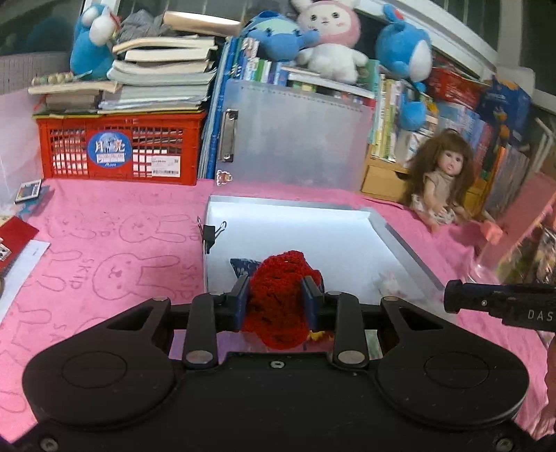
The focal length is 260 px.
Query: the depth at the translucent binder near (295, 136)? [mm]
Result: around 505 millimetres
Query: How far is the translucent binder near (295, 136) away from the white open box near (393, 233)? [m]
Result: around 0.267 metres
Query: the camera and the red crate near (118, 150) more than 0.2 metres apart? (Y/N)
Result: Y
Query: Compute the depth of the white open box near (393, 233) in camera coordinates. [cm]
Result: around 40.9 centimetres
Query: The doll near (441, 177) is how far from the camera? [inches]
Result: around 21.1 inches
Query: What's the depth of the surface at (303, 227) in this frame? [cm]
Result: around 41.6 centimetres
